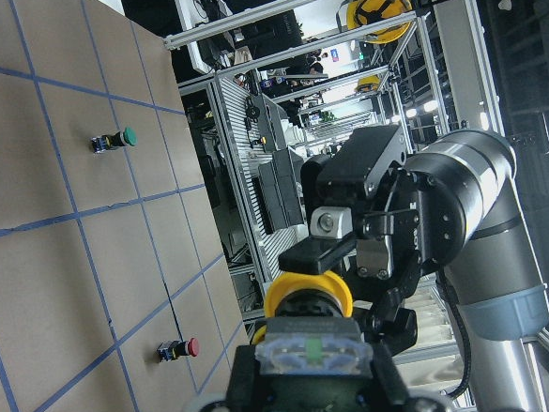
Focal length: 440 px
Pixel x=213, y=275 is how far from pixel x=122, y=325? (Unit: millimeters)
531 millimeters.
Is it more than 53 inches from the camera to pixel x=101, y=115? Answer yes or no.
No.
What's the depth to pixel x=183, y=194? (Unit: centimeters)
125.3 centimeters.
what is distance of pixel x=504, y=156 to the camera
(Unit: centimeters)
39.4 centimeters.
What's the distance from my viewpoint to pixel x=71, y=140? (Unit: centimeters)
79.7 centimeters.
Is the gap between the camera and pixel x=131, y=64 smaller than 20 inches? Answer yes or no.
No.
